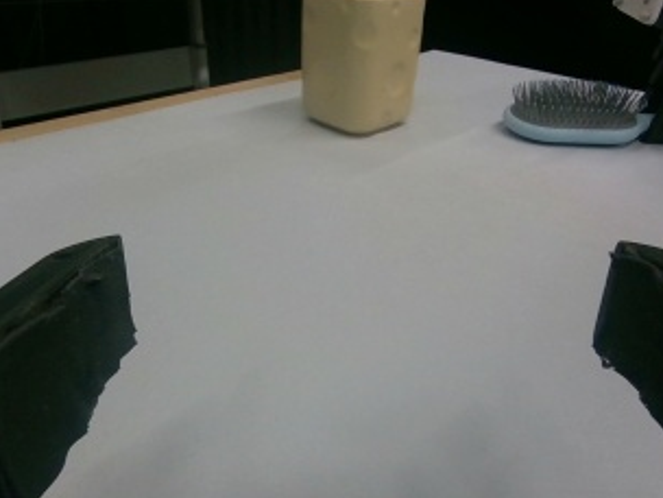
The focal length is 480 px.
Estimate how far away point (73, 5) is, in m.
1.64
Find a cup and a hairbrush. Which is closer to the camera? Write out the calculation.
Cup: at (360, 18), depth ≈ 36.4 cm
Hairbrush: at (563, 112), depth ≈ 42.4 cm
Compare the depths: 36.4 < 42.4
Answer: cup
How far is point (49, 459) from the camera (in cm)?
6.7
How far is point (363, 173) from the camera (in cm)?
35.7
